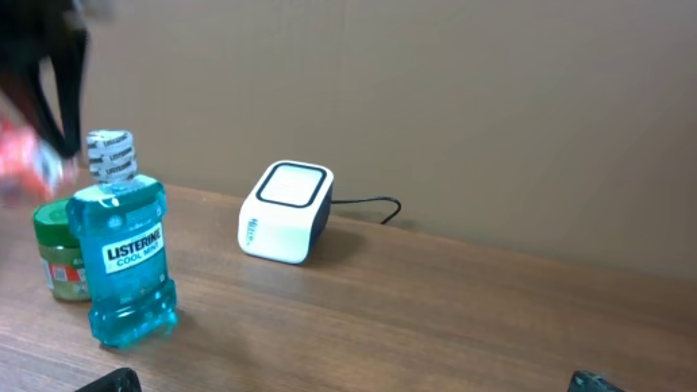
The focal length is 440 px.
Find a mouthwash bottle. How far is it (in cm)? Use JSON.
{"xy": [116, 210], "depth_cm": 32.5}
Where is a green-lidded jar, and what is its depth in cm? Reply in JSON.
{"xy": [58, 243], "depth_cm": 38.4}
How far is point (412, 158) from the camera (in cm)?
62.5
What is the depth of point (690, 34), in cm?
48.8
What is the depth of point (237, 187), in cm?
71.6
